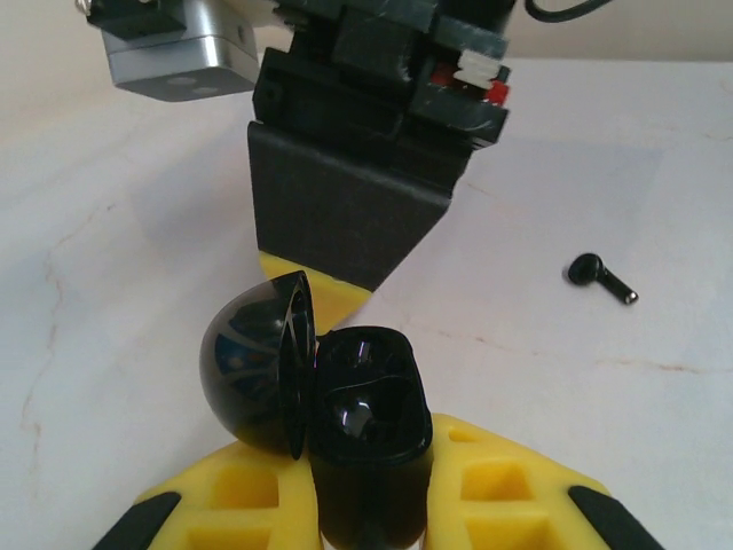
### I'd like the distance from the camera to the spot at pixel (525, 411). Roughly is fine.
about 0.17 m

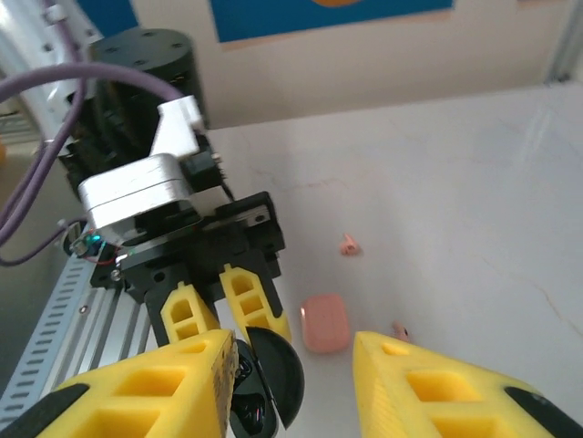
### I'd like the distance from the camera to the spot at pixel (240, 152). Roughly is fine.
about 0.60 m

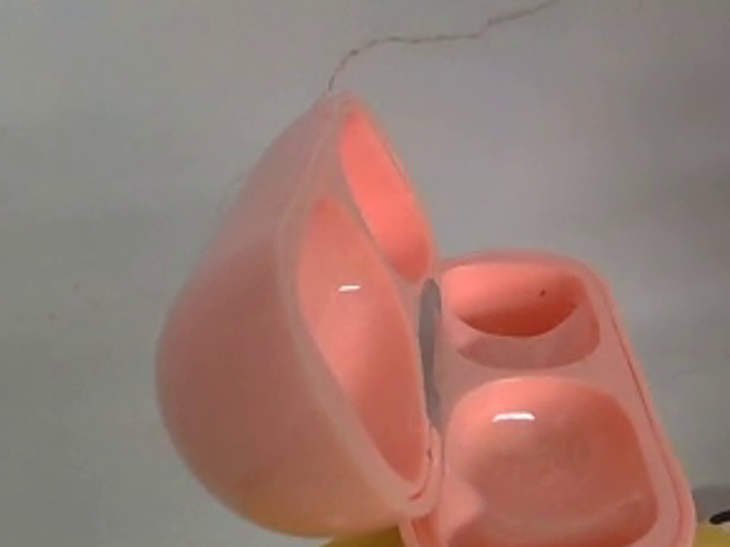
### I'd like the distance from the camera to the spot at pixel (455, 6). Roughly is fine.
about 0.29 m

